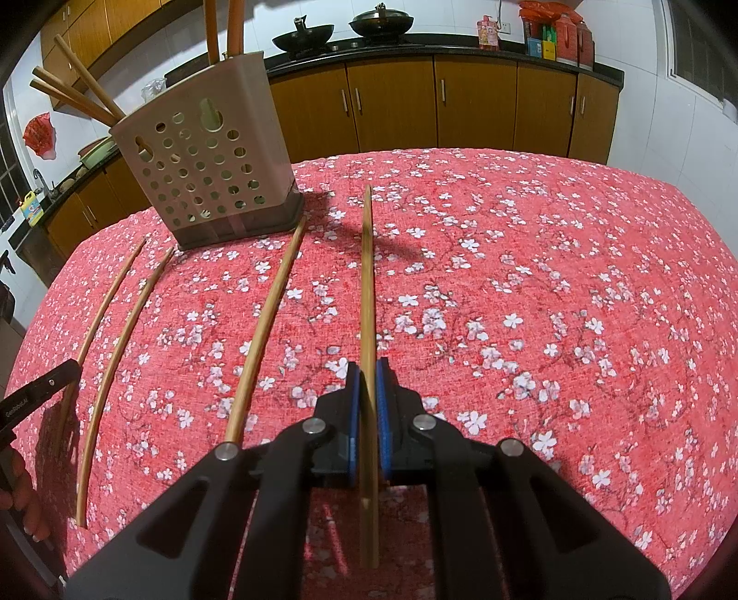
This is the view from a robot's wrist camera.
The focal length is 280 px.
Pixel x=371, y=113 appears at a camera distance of 1060 millimeters.
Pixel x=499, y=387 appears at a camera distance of 116 millimeters.
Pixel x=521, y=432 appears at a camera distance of 100 millimeters.
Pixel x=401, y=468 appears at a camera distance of 62 millimeters.
